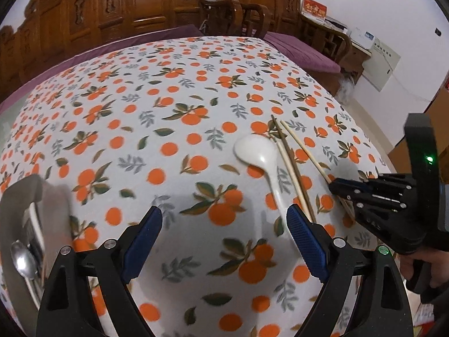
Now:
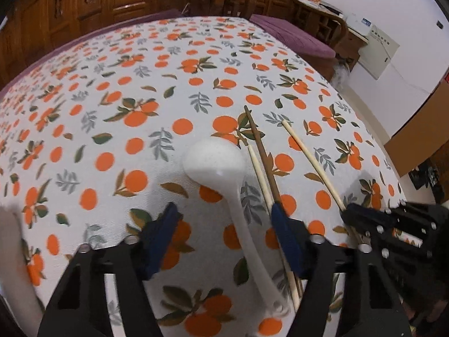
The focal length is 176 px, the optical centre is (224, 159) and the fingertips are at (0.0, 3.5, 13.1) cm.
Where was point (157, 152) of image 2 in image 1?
[213, 144]
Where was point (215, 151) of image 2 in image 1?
[257, 144]
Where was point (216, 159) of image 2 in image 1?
[259, 148]
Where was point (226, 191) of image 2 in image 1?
[266, 171]
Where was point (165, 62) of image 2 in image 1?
[204, 77]
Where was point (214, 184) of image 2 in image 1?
[258, 166]
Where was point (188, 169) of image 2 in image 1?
[239, 154]
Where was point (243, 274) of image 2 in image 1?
[281, 228]
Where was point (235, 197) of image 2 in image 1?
[272, 175]
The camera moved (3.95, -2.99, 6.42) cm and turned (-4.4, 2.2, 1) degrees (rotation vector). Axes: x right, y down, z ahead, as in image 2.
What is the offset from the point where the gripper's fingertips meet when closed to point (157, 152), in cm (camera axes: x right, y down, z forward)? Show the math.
Match in image 1: (213, 144)
Lens distortion: small
Without the rotation = (213, 144) rotated by (4.4, -2.2, -1) degrees = (206, 130)
Shift in x = 206 − 157 = 49 px
Pixels from centre = 206 − 224 = -18 px
Depth = (focal length × move right − pixels from centre × move ahead) ÷ shift = (176 × 3.95 − (-18) × 6.42) ÷ 49 = (695.2 − (-115.56)) ÷ 49 = 810.76 ÷ 49 = 16.5 cm
Right of the camera ≈ -6.7 cm
Down from the camera ≈ -0.7 cm
Offset = (right, down, depth) − fingertips = (-6.7, -0.7, 16.5) − (0.0, 3.5, 13.1) = (-6.7, -4.2, 3.4) cm
Would closing now pinch that exact spot? no
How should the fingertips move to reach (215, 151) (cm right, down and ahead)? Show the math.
Match in image 1: (257, 144)
Lens distortion: small
Without the rotation = (257, 144) rotated by (4.4, -2.2, -1) degrees = (250, 130)
Shift in x = 250 − 215 = 35 px
Pixels from centre = 250 − 224 = 26 px
Depth = (focal length × move right − pixels from centre × move ahead) ÷ shift = (176 × 3.95 − 26 × 6.42) ÷ 35 = (695.2 − 166.92) ÷ 35 = 528.28 ÷ 35 = 15.1 cm
Right of the camera = (x − centre x) × depth ÷ focal length = (215 − 224) × 15.1 ÷ 176 = -0.8 cm
Down from the camera = (y − centre y) × depth ÷ focal length = (151 − 159) × 15.1 ÷ 176 = -0.7 cm
Offset = (right, down, depth) − fingertips = (-0.8, -0.7, 15.1) − (0.0, 3.5, 13.1) = (-0.8, -4.2, 2.0) cm
Would closing now pinch that exact spot? no
